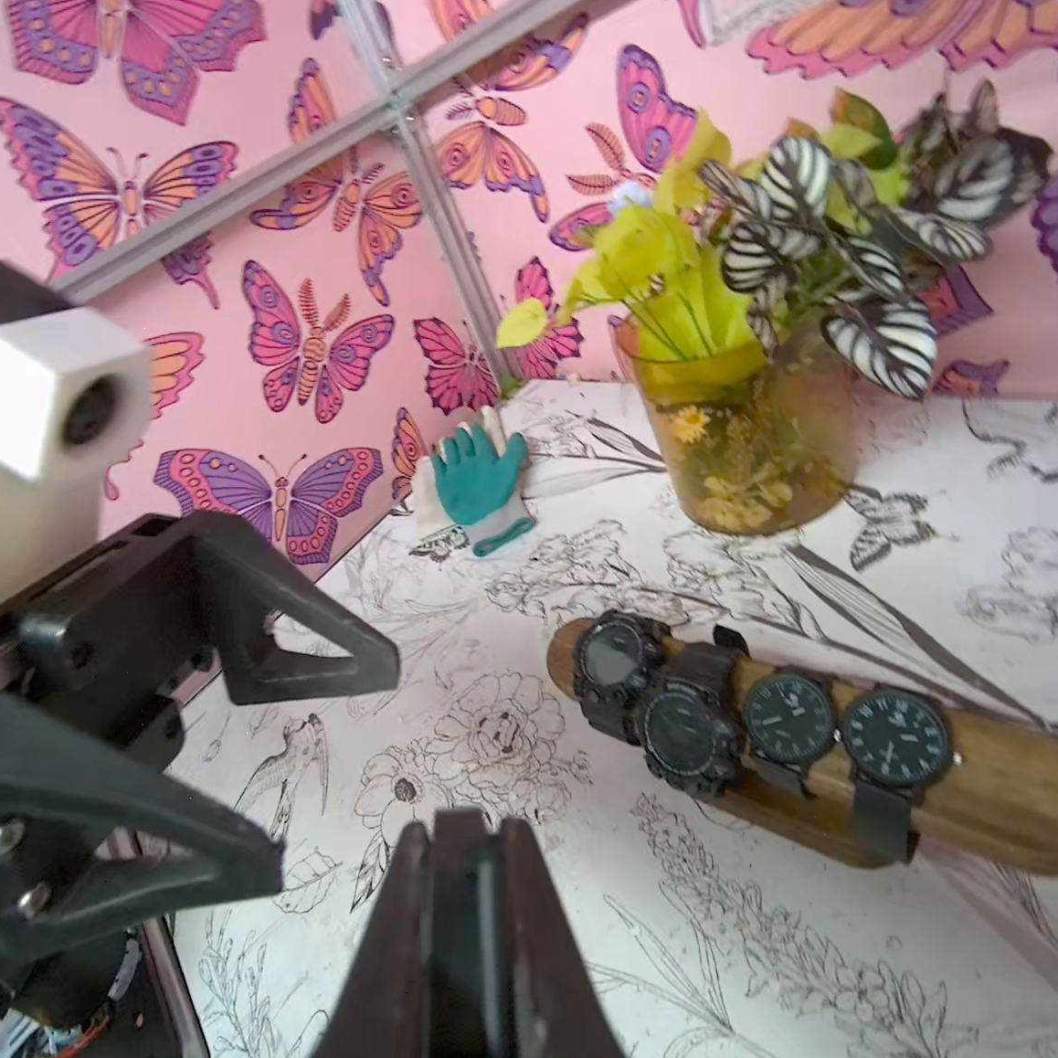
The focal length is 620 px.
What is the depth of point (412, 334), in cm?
88.6
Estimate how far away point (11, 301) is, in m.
0.134
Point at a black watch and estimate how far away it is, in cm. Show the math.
Position in the image: (689, 725)
Edge pixels: (637, 725), (738, 718)
Size in the image = sqrt((738 - 637)^2 + (725 - 718)^2) = 101 px
Real size ≈ 5.0 cm
Distance from the camera = focal length * real size / size in the image = 620 * 5.0 / 101 = 30.7 cm
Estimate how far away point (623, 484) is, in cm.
63.7
